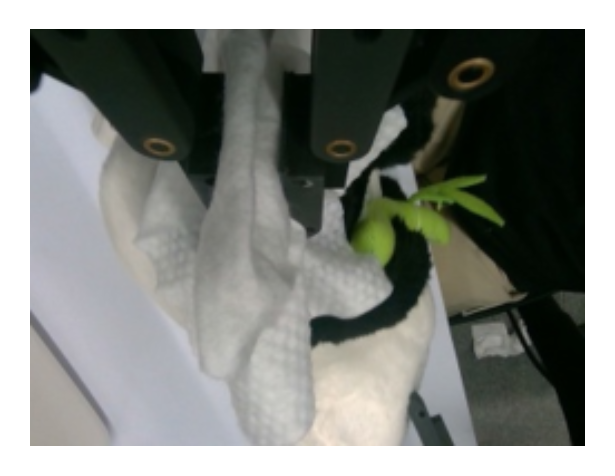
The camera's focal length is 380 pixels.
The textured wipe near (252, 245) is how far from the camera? 74 mm.
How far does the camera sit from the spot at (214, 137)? 79 mm.
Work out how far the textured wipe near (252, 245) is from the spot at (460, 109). 342 mm.
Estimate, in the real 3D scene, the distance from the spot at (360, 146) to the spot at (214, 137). 31 mm.
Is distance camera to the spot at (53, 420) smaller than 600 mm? Yep.
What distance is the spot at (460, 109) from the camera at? 353 mm.
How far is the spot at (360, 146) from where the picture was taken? 70 mm.
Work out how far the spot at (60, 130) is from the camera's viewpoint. 226 mm.
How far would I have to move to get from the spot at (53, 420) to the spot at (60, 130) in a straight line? 201 mm.
